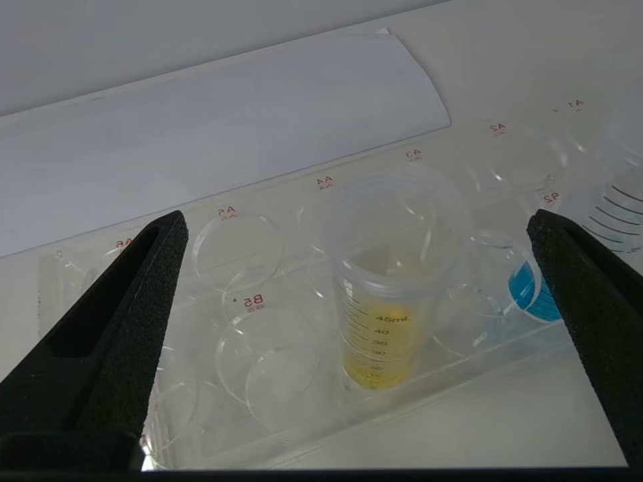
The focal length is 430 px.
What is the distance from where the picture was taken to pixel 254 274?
0.717 ft

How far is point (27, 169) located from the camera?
25.5cm

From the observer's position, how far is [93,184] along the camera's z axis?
25.0 centimetres

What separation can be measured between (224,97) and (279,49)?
0.199ft

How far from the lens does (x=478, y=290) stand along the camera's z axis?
0.207m

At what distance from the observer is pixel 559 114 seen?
0.879 ft

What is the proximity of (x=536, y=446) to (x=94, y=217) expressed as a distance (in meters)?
0.246

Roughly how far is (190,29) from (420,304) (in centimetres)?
26.6

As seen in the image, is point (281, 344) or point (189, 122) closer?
point (281, 344)

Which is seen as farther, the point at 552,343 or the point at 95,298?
the point at 552,343

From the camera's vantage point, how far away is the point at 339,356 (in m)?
0.196

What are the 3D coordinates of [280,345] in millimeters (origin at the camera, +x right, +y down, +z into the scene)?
(-19, 48, 199)

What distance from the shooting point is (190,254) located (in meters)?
0.227

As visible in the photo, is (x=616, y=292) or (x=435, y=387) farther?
(x=435, y=387)

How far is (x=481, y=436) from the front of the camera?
0.181 m

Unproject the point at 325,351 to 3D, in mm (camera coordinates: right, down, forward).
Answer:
(2, 50, 198)

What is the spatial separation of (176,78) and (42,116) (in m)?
0.089

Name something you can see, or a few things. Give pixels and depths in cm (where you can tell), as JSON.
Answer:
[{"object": "blue-liquid tube", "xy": [528, 291], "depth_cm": 16.1}, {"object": "clear plastic tube rack", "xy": [204, 308]}]
